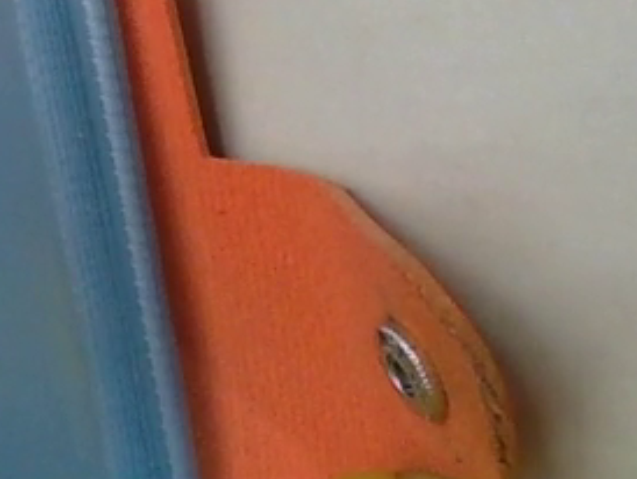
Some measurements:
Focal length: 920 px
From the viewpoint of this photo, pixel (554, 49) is 3 inches away.
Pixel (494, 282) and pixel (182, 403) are 2 inches apart.
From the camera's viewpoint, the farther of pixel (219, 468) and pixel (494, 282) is pixel (219, 468).
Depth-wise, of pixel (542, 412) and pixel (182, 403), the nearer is pixel (542, 412).
